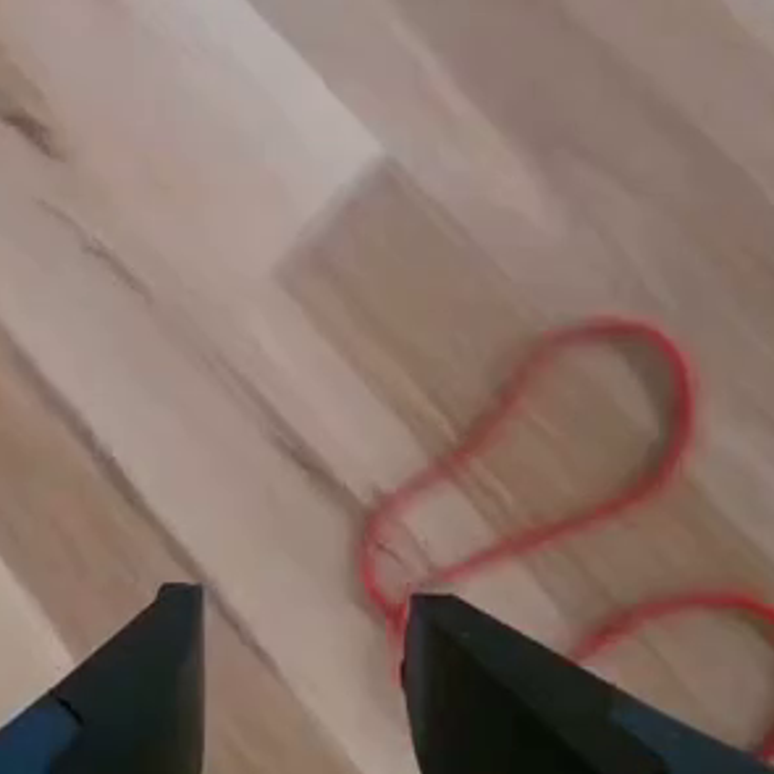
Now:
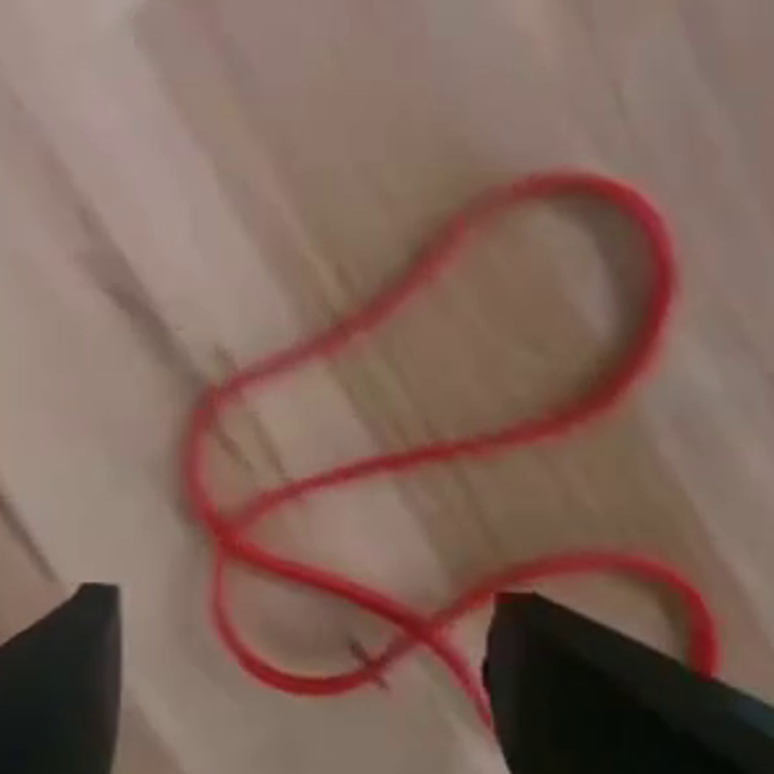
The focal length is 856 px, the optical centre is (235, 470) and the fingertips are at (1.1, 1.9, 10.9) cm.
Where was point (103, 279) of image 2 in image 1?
[287, 451]
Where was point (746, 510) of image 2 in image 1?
out of view
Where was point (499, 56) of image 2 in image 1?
[532, 252]
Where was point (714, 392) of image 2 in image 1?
[747, 455]
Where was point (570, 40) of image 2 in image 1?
[580, 233]
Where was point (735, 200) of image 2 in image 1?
[728, 318]
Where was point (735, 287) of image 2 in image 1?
[744, 375]
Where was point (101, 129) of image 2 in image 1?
[269, 351]
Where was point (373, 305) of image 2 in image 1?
[475, 434]
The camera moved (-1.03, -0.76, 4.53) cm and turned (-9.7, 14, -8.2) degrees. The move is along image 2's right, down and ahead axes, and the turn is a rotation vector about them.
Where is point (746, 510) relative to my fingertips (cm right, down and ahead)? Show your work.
Match in image 1: out of view, so can't triangulate
Depth ≈ 10.6 cm
Right of the camera = (x - centre x) × depth / focal length = (746 - 235) × 10.6 / 856 = 6.3 cm
Down from the camera = (y - centre y) × depth / focal length = (510 - 470) × 10.6 / 856 = 0.5 cm
Offset = (right, down, depth) - fingertips = (6.3, 0.5, 10.6) - (1.1, 1.9, 10.9) = (5.2, -1.4, -0.3) cm
Between the fingers? no
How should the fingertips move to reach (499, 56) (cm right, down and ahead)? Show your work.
Match in image 1: (532, 252)
Lens distortion: small
With the camera's turn undone = (532, 252) rotated by (9.7, -14, 8.2) degrees = (359, 138)
Shift in x = 359 - 499 = -140 px
Pixels from centre = 359 - 235 = 124 px
Depth = (focal length × move right - pixels from centre × move ahead) / shift = (856 × (-1.03) - 124 × 4.53) / (-140) = (-881.68 - 561.72) / (-140) = -1443.4 / (-140) = 10.3 cm
Right of the camera = (x - centre x) × depth / focal length = (499 - 235) × 10.3 / 856 = 3.2 cm
Down from the camera = (y - centre y) × depth / focal length = (56 - 470) × 10.3 / 856 = -5.0 cm
Offset = (right, down, depth) - fingertips = (3.2, -5.0, 10.3) - (1.1, 1.9, 10.9) = (2.1, -6.9, -0.6) cm
Between the fingers? no
